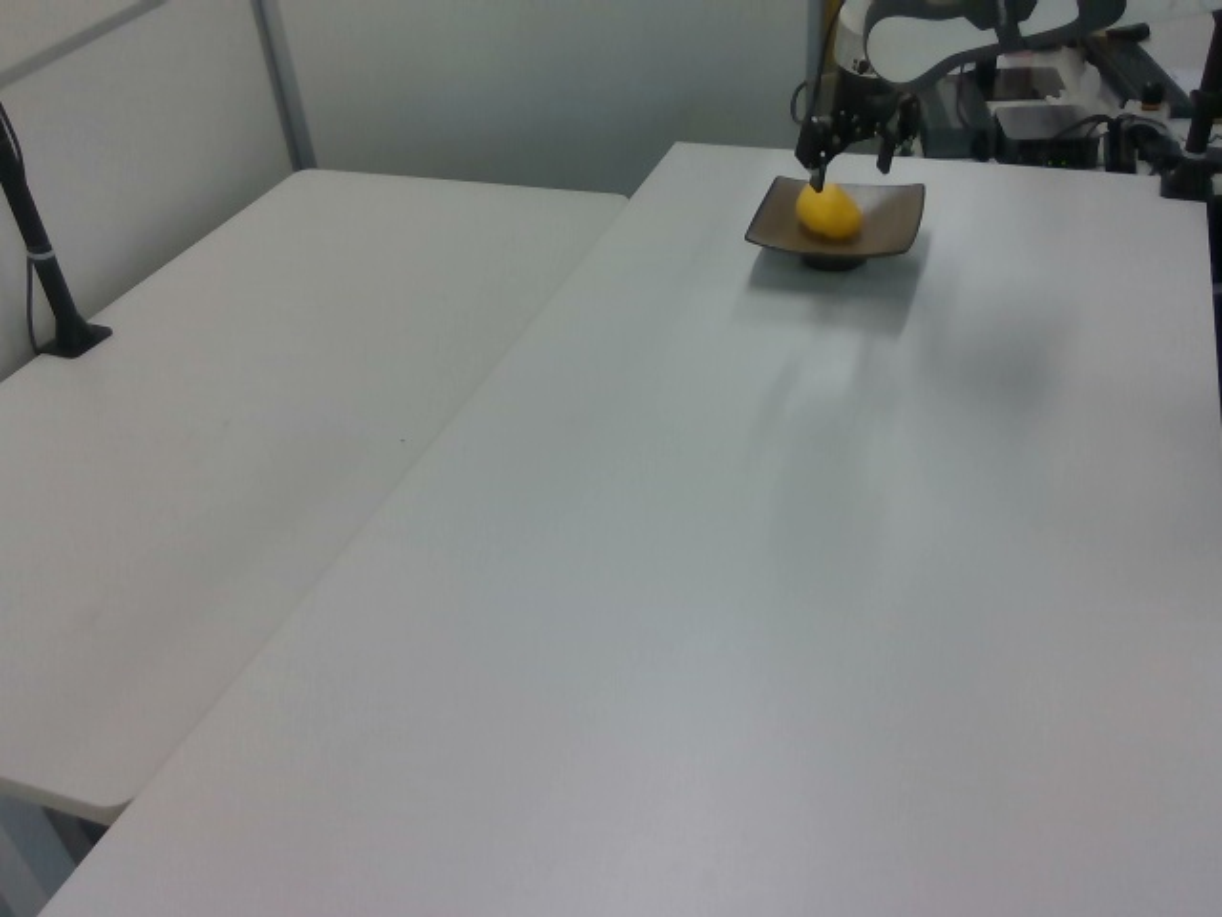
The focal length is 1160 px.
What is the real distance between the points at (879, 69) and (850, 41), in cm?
12.8
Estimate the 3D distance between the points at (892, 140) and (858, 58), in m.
0.160
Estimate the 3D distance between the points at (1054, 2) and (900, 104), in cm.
35.5
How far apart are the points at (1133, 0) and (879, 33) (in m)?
0.231
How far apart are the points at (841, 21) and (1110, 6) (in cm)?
33.3
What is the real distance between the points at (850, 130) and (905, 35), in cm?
24.9
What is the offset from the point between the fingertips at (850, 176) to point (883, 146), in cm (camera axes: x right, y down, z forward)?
3.8, -3.5, -1.2
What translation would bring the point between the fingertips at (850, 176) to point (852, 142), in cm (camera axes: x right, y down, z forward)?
-1.0, -2.7, -6.0
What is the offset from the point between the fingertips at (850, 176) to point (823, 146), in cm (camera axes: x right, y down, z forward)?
-4.2, -2.6, -4.6
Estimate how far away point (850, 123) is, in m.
1.368
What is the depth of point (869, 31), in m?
1.153
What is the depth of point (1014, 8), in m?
1.054
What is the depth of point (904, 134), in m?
1.420
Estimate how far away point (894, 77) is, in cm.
115.8
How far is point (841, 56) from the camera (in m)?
1.298
